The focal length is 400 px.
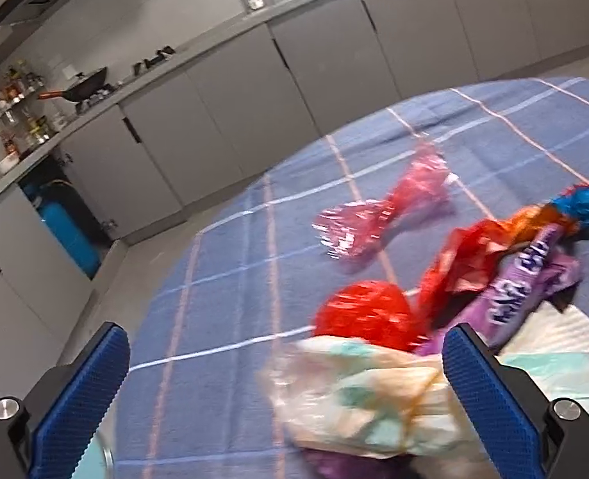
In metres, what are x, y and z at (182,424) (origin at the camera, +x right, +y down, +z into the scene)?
(-0.074, 0.125, 0.238)

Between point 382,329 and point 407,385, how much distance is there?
7.4 centimetres

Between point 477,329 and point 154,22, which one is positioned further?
point 154,22

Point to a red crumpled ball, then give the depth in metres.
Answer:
[368,316], 0.205 metres

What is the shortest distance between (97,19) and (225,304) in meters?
2.443

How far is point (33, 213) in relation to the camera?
152.4 centimetres

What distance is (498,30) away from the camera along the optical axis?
5.114ft

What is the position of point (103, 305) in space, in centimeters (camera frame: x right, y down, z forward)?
(-94.1, 33.7, 178.5)

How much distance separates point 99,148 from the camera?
1.845 meters

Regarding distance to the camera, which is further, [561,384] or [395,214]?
[395,214]

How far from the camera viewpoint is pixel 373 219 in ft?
1.013

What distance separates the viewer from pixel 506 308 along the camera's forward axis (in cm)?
17.3

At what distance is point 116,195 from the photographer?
79.24 inches

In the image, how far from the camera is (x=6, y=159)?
1.709 metres

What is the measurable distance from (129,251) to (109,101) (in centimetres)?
87.4

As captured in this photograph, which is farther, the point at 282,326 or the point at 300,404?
the point at 282,326

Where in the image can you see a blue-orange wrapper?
(579, 207)

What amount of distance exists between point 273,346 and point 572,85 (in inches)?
16.81

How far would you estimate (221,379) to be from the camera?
0.263 m

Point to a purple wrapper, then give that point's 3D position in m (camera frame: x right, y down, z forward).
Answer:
(522,290), at (0.114, 0.027, 0.174)
